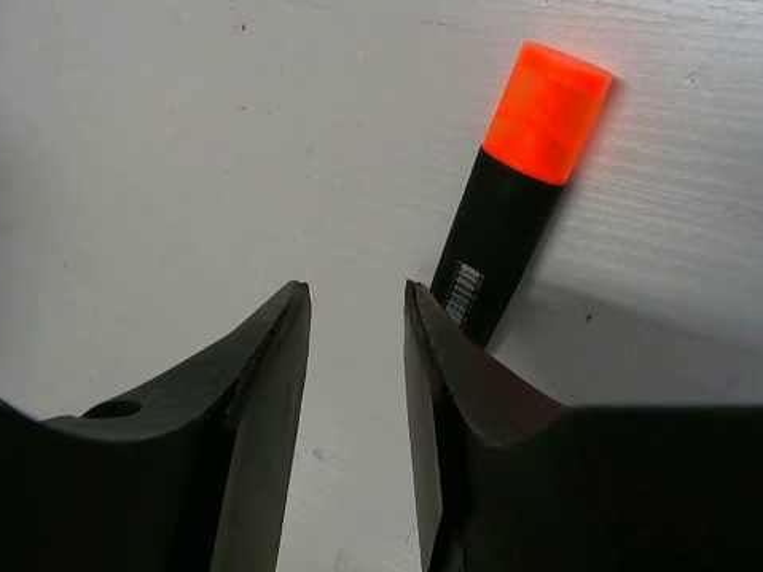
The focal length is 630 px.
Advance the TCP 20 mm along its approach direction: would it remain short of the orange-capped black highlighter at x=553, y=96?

yes

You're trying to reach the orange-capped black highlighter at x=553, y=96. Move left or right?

right

